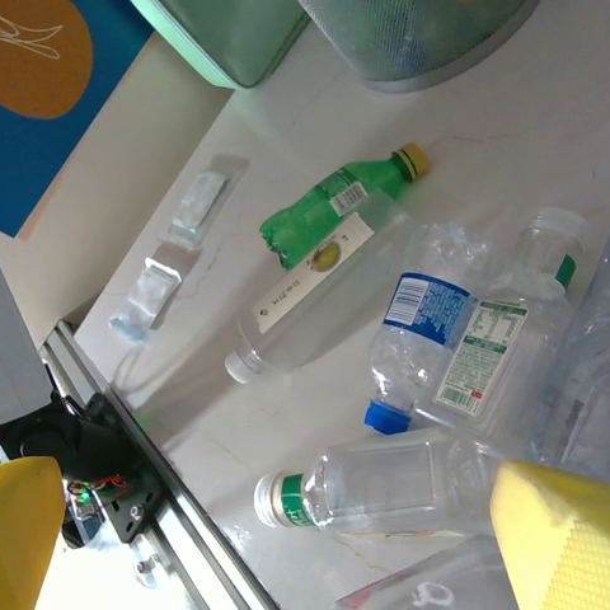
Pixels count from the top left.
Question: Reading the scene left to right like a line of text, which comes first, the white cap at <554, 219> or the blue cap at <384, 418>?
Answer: the blue cap

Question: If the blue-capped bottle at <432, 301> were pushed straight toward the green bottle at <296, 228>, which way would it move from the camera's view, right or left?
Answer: left

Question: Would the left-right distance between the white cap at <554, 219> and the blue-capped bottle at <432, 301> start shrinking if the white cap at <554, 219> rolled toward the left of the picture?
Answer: yes

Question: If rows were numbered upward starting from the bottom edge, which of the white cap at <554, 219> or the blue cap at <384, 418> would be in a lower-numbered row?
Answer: the blue cap

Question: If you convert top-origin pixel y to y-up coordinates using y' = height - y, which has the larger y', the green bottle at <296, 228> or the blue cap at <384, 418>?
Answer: the green bottle

